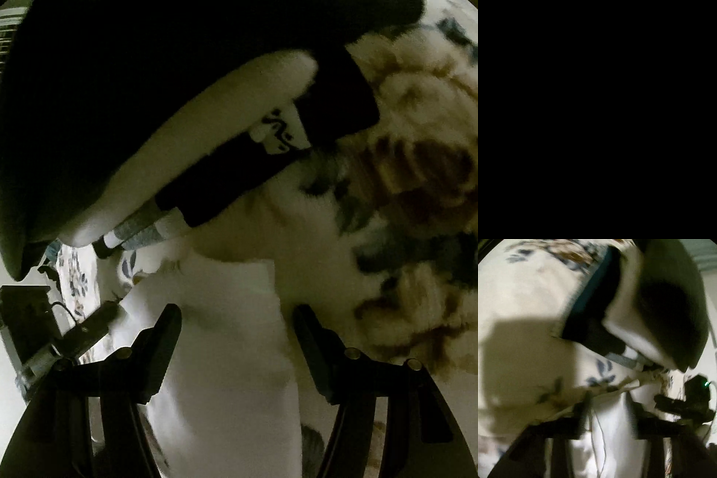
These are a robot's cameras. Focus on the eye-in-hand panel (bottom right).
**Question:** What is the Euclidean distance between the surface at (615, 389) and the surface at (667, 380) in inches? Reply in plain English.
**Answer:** ~11.0 in

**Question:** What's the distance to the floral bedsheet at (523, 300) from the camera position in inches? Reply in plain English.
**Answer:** The floral bedsheet at (523, 300) sits about 4.1 in away.

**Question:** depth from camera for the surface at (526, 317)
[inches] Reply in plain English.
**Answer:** About 4.5 in from the camera.

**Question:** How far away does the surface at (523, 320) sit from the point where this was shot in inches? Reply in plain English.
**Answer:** I'd say 4.4 in.

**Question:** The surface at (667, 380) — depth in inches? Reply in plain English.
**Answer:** 14.1 in from the camera.

